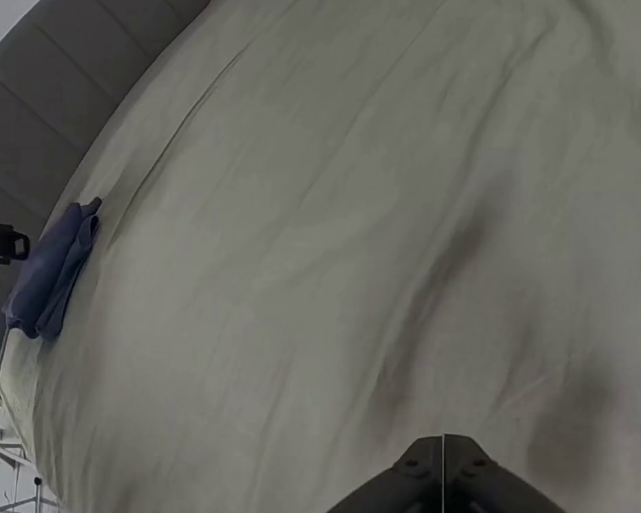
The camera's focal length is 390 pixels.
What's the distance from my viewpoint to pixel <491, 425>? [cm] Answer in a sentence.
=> Pixel <491, 425> lies at roughly 12 cm from the camera.
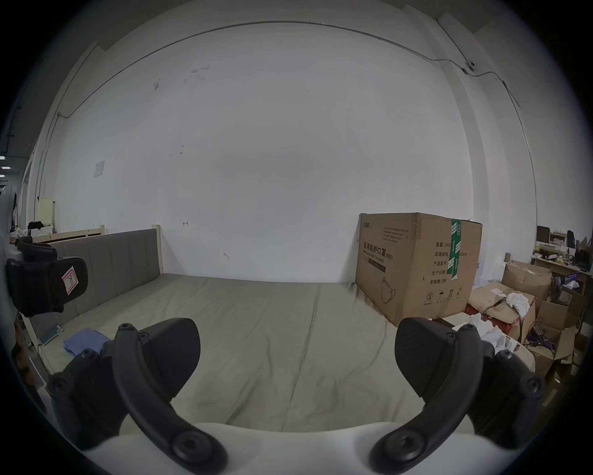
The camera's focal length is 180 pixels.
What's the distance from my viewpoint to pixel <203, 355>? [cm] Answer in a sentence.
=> Pixel <203, 355> lies at roughly 43 cm from the camera.
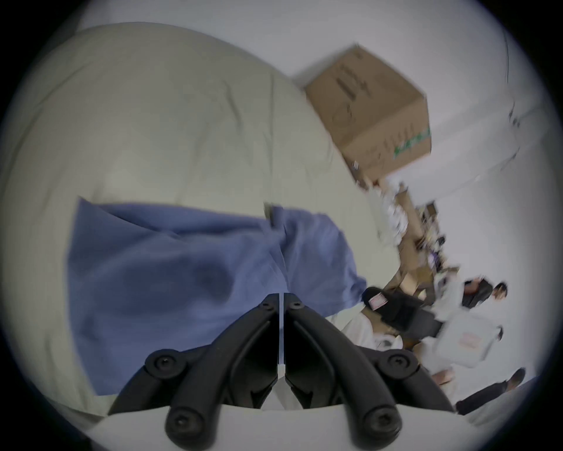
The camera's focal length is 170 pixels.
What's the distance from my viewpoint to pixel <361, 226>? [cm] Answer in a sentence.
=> Pixel <361, 226> lies at roughly 52 cm from the camera.
